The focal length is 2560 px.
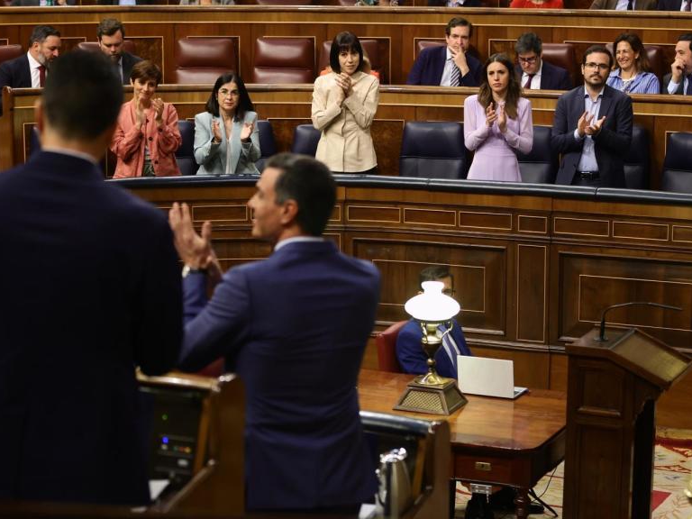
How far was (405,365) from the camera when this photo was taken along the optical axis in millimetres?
8818

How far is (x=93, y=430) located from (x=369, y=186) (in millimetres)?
7911

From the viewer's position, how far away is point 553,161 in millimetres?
12962

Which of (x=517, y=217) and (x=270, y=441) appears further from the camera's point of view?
(x=517, y=217)

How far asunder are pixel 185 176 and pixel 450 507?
3830 millimetres

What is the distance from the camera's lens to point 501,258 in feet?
36.4

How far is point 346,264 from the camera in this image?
4817 mm

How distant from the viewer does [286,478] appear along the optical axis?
15.7ft

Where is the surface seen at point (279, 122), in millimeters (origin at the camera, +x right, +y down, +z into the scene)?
(-368, -759, 14265)

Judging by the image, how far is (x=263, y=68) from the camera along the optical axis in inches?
646

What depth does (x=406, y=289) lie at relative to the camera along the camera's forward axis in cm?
1140

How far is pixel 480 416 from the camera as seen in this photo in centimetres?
804

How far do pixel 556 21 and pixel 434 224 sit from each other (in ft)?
14.8

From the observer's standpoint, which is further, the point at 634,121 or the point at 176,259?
the point at 634,121

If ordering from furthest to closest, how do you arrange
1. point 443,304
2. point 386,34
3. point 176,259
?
point 386,34, point 443,304, point 176,259

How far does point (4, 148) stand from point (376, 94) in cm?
210

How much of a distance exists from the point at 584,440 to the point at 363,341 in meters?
2.70

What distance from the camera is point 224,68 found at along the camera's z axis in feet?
53.6

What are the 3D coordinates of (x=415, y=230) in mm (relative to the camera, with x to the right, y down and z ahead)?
(310, -130, 11379)

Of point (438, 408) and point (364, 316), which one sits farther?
point (438, 408)

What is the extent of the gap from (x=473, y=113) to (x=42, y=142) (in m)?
8.53

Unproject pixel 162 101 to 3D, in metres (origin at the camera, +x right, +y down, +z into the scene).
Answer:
(-0.89, -0.77, 12.53)

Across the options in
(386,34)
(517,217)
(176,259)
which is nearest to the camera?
(176,259)
